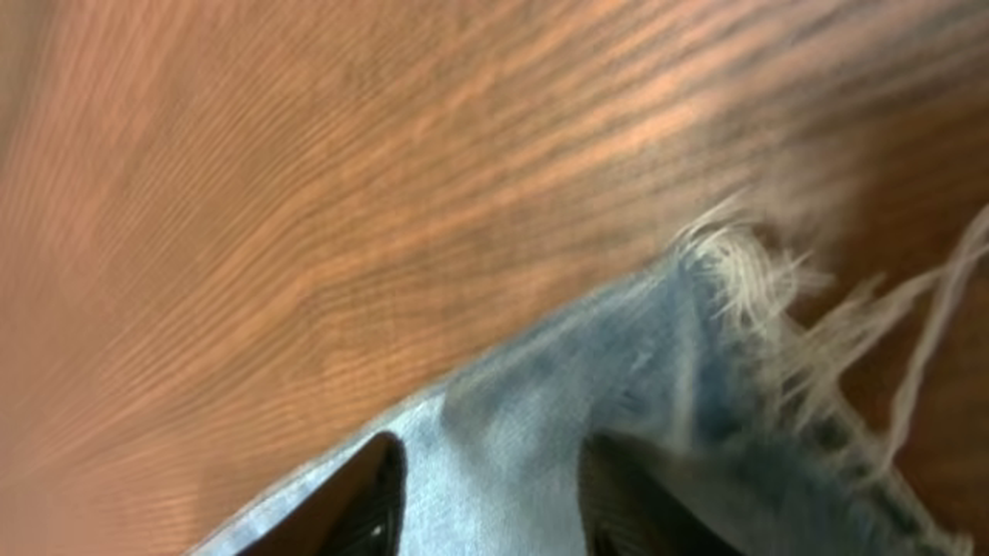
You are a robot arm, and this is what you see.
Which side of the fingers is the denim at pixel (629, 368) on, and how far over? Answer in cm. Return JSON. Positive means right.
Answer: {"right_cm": 2.5}
